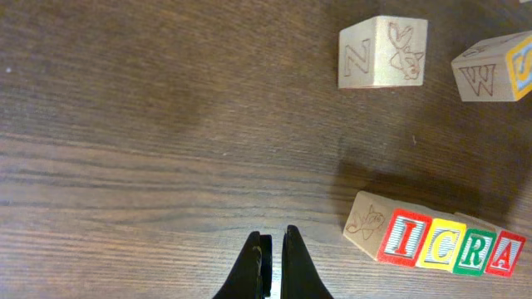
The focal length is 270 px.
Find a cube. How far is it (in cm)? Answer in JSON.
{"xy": [383, 42], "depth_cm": 11.9}
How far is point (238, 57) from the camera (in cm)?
13.0
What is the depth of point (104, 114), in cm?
11.6
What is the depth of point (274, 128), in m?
0.142
